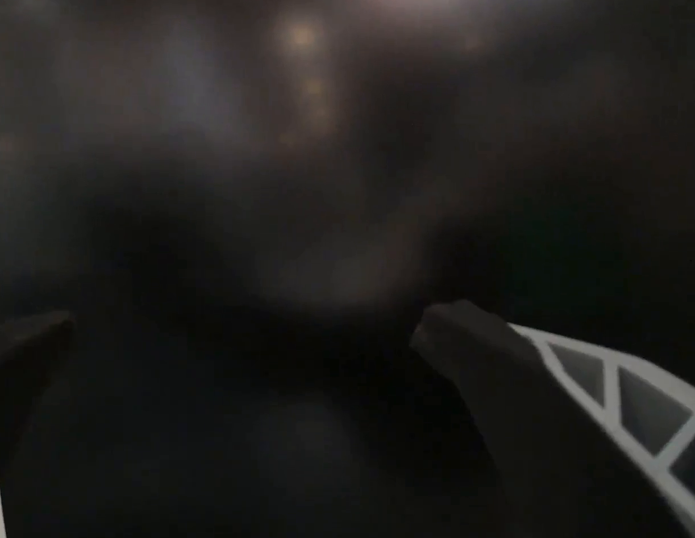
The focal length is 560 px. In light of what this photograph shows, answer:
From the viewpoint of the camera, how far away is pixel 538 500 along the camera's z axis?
0.086m

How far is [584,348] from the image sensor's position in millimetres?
90

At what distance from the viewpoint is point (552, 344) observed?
0.311 ft

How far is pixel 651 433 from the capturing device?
0.258 ft

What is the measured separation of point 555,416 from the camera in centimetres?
8.0

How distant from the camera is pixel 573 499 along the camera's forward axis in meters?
0.077

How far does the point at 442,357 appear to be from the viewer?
108mm
